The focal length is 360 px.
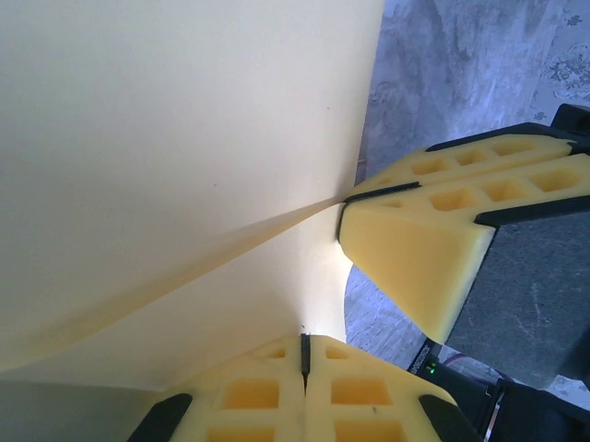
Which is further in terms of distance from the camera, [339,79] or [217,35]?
[339,79]

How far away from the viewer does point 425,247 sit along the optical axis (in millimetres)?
85

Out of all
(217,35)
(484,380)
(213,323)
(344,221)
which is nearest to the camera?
(217,35)

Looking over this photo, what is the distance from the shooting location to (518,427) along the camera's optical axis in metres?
0.302

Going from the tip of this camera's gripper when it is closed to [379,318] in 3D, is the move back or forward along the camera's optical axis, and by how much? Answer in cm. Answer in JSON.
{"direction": "forward", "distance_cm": 9.6}

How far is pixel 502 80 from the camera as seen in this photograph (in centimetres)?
25.6

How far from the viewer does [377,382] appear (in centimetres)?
7.0

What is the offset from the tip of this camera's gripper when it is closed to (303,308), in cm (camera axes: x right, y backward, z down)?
(0.0, -1.2, -1.0)

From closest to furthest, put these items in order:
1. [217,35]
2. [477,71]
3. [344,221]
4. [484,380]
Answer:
[217,35] < [344,221] < [477,71] < [484,380]

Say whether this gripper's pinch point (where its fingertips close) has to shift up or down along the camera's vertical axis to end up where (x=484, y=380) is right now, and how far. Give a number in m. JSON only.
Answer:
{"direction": "down", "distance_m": 0.123}

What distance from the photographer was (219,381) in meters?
0.068

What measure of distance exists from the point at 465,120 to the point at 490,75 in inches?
1.62

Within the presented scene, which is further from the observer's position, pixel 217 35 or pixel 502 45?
pixel 502 45

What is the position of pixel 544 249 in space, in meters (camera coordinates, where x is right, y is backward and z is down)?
(0.052, -0.076, 0.006)

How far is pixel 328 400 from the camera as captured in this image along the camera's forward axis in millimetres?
62

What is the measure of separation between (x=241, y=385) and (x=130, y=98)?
0.055 meters

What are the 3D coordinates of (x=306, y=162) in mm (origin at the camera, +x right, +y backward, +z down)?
(2, -85, -14)

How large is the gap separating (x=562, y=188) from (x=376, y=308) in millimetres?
109

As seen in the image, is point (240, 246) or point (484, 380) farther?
point (484, 380)

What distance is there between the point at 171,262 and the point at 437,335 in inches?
2.63

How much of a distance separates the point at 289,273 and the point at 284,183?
0.025 meters

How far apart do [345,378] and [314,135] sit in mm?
53

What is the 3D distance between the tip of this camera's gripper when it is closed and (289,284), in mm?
19

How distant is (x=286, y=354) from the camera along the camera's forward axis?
0.261 feet

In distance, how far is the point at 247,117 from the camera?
0.065 metres

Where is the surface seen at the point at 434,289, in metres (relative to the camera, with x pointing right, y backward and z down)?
(0.032, -0.086, 0.016)

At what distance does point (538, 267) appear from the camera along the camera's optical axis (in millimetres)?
78
